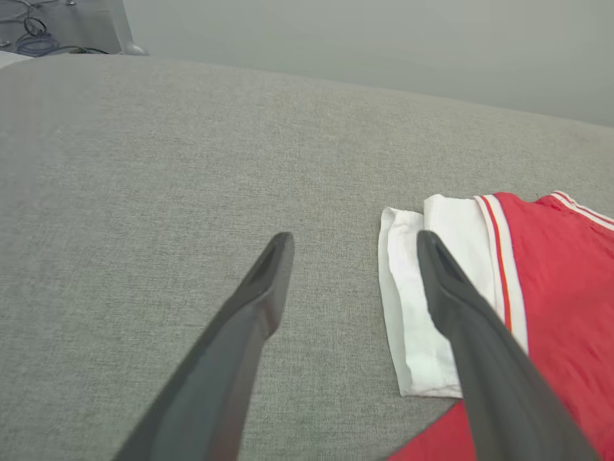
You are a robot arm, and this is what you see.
What's the distance to the point at (578, 37) from the camera position? [cm] Return JSON. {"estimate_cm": 46.6}
please estimate depth for the point at (350, 39)
[cm] Return JSON. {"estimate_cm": 52.6}
Of the point at (82, 60) and the point at (222, 389), is the latter farther from the camera? Return JSON. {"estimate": false}
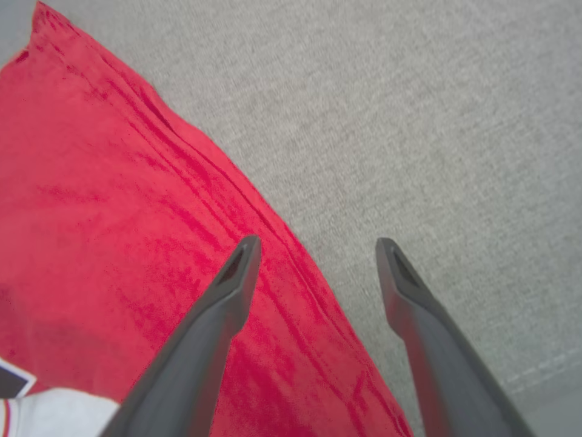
What's the distance to the point at (556, 170) from the camera position? [cm] Return JSON. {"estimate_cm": 11.3}
please estimate depth for the point at (124, 68)
[cm] Return JSON. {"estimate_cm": 17.9}
Of the point at (137, 110) and the point at (192, 232), is the latter farther from the camera? Return JSON. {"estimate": false}
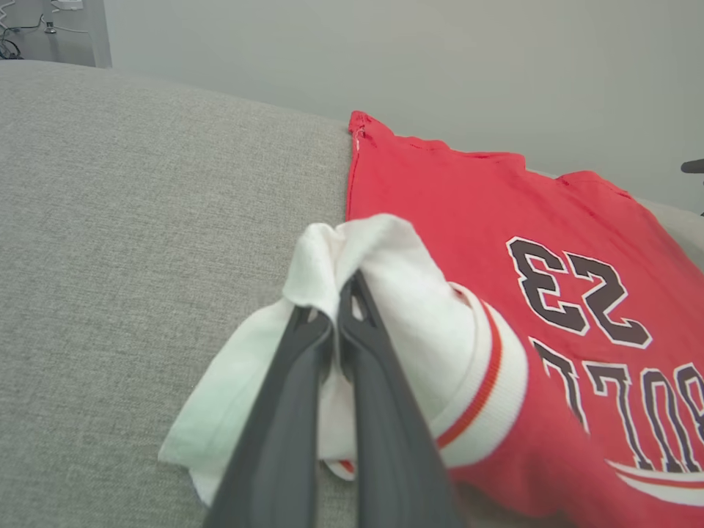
What's the distance to the point at (594, 427) from the camera position? [cm] Return JSON. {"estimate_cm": 18.9}
please estimate depth for the point at (475, 87)
[cm] Return JSON. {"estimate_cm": 56.5}
Of the point at (509, 175) and the point at (701, 480), is the latter farther from the camera? Return JSON. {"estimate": false}
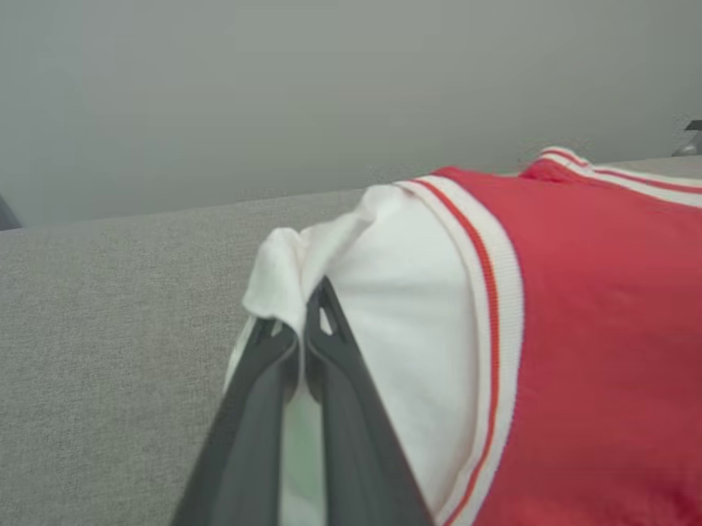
What's the distance to the point at (15, 110) from the camera position? [cm] Return JSON. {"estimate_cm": 40.3}
please estimate depth for the point at (635, 29)
[cm] Return JSON. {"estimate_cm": 56.0}
Of the point at (114, 80) and the point at (256, 110), is the latter farther from the camera? Return JSON. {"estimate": true}
